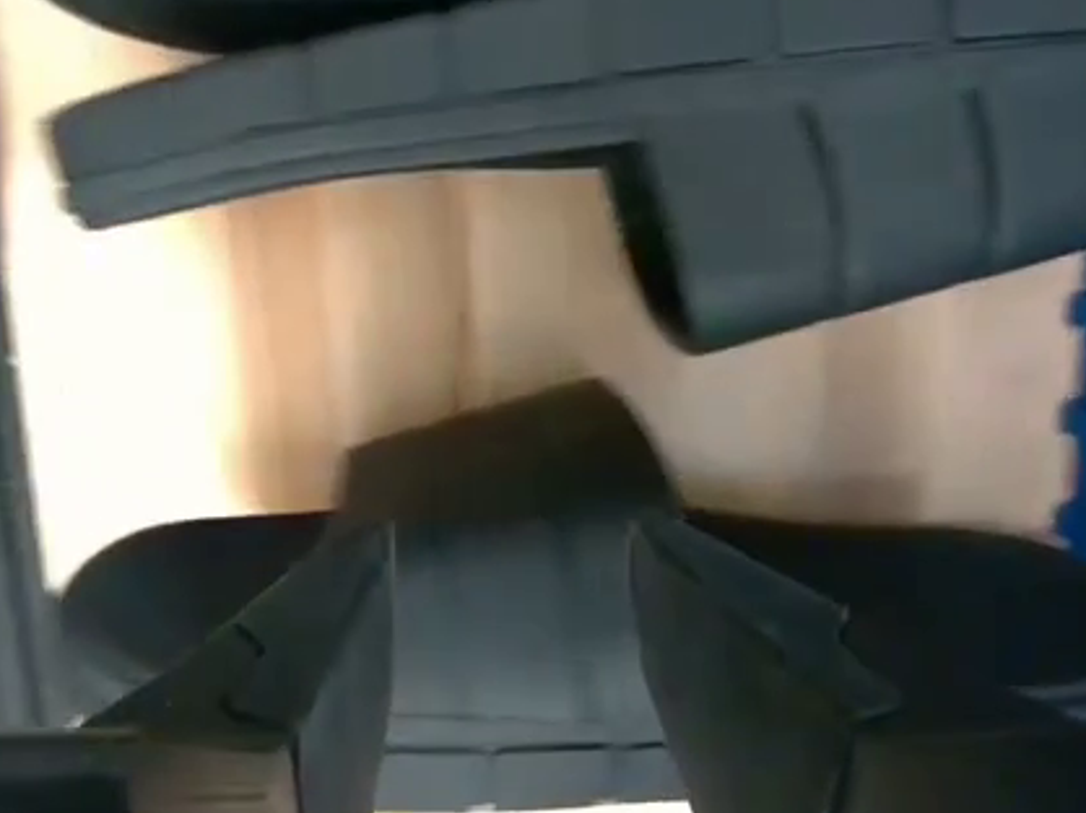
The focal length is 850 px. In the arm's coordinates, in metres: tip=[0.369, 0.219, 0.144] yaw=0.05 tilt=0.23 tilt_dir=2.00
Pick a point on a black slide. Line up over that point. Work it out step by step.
Black slide: at (507, 585)
Where the gripper would land: (528, 420)
Offset right in the image: about -0.003 m
Offset up in the image: about -0.025 m
Image right, in the arm's axes = (cos(yaw), sin(yaw)) = (cos(0.05), sin(0.05)) = (0.999, 0.050)
Image up, in the arm's axes = (-sin(yaw), cos(yaw)) = (-0.050, 0.999)
Move = offset right * image right + offset up * image up = -0.003 * (0.999, 0.050) + (-0.025) * (-0.050, 0.999) = (-0.002, -0.025) m
Target = tip + move = (0.369, 0.219) + (-0.002, -0.025) = (0.367, 0.194) m
Length of the move = sqrt((-0.002)^2 + (-0.025)^2) = 0.025 m
Lined up before moving (within 0.02 m)? 0.025 >= 0.02, so no
